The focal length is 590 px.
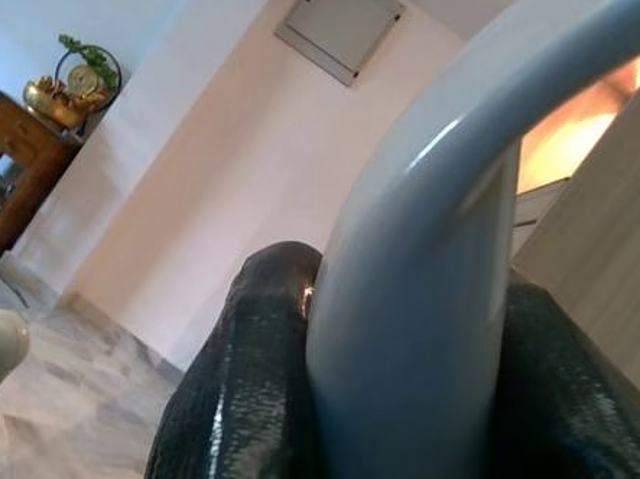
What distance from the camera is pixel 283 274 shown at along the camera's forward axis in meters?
0.072

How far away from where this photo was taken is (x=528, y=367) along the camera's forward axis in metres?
0.065

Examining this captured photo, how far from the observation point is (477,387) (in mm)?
61

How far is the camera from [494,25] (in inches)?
2.54

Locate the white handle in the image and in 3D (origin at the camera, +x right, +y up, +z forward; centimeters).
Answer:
(438,256), at (1.1, -0.2, 5.7)

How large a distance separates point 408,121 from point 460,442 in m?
0.034

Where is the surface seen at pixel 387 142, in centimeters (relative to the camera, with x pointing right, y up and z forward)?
(0.7, 1.1, 6.4)

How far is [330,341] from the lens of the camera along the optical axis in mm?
61

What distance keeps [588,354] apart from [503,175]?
24 mm

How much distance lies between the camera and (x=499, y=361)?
0.212 feet

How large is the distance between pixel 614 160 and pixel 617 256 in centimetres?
12.4

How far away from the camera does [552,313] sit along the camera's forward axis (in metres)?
0.072

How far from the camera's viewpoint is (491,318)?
6.1cm

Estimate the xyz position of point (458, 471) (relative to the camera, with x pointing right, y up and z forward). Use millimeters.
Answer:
(15, -25, 63)
